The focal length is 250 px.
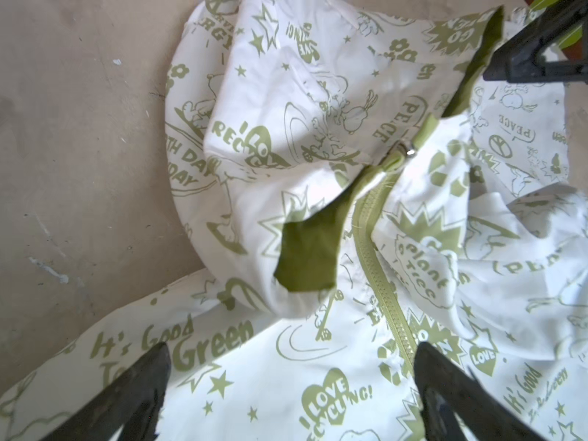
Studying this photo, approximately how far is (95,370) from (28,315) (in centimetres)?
6.2

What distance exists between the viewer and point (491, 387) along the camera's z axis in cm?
20.3

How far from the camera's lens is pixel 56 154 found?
6.51 inches

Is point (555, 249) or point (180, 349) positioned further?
point (555, 249)

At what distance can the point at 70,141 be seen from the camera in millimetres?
169

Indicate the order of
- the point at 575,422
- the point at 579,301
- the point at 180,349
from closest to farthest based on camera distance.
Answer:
1. the point at 180,349
2. the point at 579,301
3. the point at 575,422

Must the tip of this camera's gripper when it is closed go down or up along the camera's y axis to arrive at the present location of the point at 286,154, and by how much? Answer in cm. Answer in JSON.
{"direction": "up", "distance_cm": 9.0}

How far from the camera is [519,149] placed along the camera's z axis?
0.283 metres

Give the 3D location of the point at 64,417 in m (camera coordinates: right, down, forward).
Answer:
(-0.107, 0.086, 0.115)

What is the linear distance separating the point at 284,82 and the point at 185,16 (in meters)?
0.128

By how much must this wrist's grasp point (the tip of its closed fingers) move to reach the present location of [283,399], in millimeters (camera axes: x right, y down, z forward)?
(-6, 59, 65)

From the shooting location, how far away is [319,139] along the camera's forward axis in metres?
0.185

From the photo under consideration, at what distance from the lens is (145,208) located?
17.3cm

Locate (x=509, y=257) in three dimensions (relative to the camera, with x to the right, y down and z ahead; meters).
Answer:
(0.144, 0.023, 0.166)

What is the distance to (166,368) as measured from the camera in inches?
3.65

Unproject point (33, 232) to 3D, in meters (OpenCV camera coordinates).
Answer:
(-0.162, 0.007, 0.153)

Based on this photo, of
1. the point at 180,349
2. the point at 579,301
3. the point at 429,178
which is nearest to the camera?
the point at 180,349

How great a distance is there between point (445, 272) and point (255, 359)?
0.130 metres

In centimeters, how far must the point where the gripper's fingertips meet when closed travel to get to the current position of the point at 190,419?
9.5

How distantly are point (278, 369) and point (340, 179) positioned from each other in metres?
0.123

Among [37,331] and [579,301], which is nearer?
[37,331]

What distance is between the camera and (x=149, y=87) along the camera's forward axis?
19.3 cm

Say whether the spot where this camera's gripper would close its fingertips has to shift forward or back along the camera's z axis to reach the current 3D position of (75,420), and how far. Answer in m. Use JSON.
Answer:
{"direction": "back", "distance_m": 0.036}

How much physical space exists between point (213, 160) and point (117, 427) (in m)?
0.103

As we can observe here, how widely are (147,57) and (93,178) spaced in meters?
0.103

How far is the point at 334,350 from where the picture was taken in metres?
0.180

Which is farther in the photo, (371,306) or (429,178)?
(371,306)
